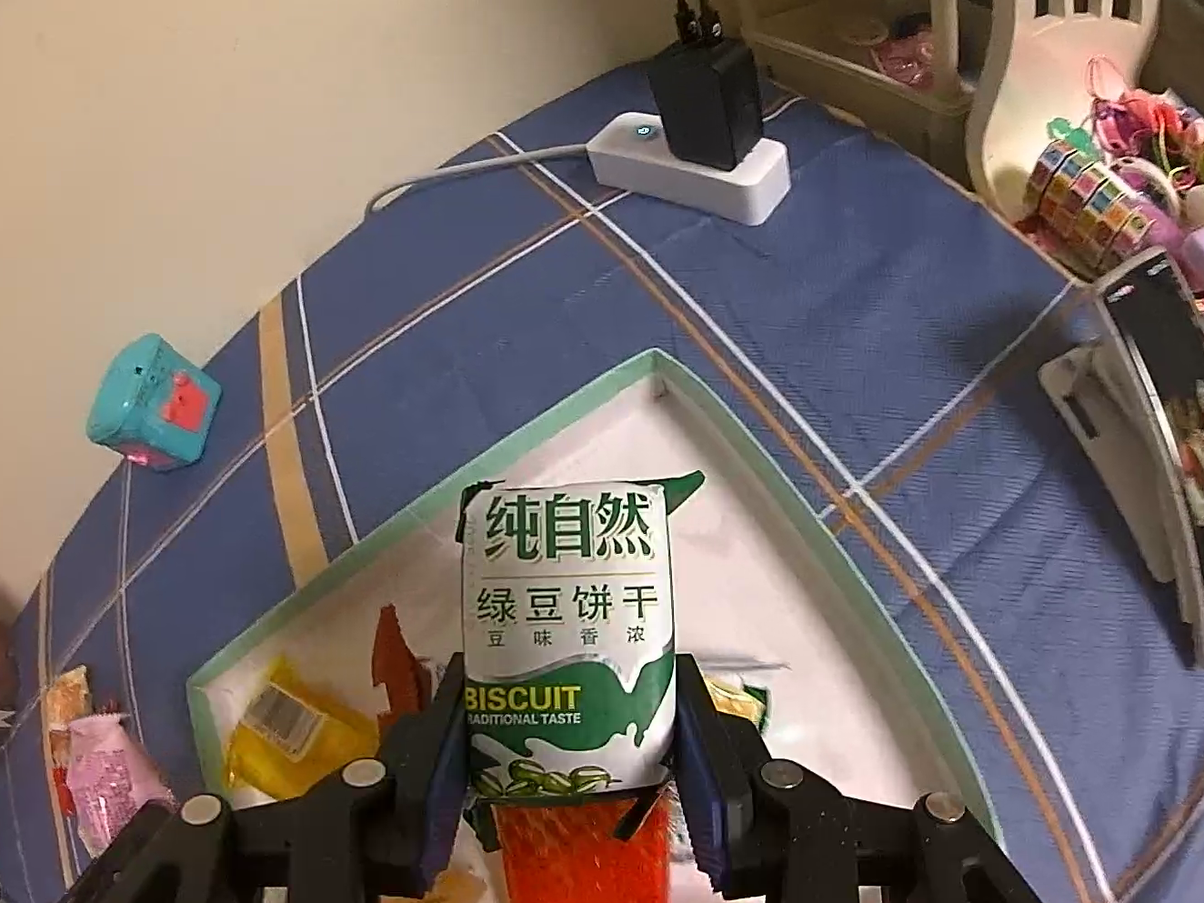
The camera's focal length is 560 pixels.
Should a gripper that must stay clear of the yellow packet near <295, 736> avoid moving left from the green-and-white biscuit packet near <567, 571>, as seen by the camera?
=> yes
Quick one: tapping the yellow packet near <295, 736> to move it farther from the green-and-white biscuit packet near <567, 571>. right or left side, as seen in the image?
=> right
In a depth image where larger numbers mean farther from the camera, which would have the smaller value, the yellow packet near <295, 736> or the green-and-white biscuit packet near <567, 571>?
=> the green-and-white biscuit packet
